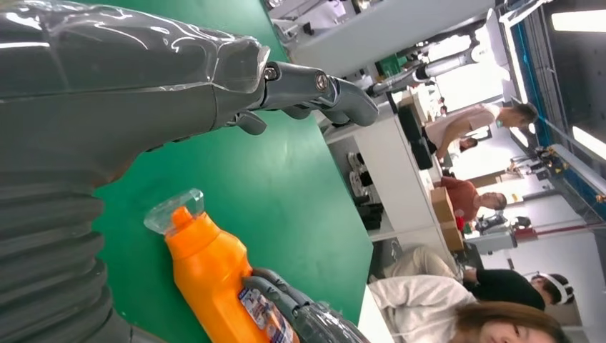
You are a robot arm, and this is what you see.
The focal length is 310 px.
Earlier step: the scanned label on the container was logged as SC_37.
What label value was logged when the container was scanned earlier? The logged label value was SC_37.
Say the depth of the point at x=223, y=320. 12.4 inches
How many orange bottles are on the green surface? Just one
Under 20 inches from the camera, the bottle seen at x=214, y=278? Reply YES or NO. YES
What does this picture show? A sideways view of a workspace where dark robotic hands reach over a green surface with an orange bottle on it, while several people are in the room behind.
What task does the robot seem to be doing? It seems to be grasping or handling an orange bottle.
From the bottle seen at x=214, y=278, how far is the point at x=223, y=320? 1.8 inches
